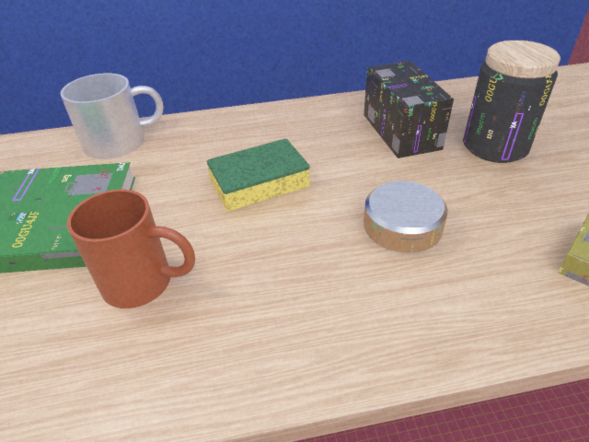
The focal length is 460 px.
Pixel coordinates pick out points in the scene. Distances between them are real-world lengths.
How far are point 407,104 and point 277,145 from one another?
0.166 metres

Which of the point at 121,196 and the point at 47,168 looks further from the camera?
the point at 47,168

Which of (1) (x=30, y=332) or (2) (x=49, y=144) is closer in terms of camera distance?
(1) (x=30, y=332)

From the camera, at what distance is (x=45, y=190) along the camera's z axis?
1.750 ft

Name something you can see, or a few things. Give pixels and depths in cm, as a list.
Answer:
- jar [510, 99]: 52.2 cm
- sponge [258, 173]: 52.9 cm
- mug [129, 254]: 39.0 cm
- box [407, 109]: 55.1 cm

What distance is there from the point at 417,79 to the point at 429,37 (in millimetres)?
448

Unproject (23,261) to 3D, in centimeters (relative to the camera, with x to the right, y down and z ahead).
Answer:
(-27.4, 4.0, 46.1)

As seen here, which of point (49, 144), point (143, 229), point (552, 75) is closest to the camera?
point (143, 229)

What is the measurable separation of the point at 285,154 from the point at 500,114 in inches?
10.16

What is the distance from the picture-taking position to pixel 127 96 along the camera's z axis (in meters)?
0.597

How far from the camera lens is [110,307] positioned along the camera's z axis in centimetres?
43.2

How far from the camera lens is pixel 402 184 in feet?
1.640

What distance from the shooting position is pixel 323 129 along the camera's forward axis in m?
0.659

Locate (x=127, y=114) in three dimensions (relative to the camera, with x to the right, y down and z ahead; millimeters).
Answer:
(-221, -141, 603)

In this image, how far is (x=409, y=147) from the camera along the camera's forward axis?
0.591m

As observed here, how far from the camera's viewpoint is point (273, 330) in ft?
1.334

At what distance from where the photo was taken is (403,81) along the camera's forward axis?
597mm

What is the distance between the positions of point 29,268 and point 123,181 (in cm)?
13.8
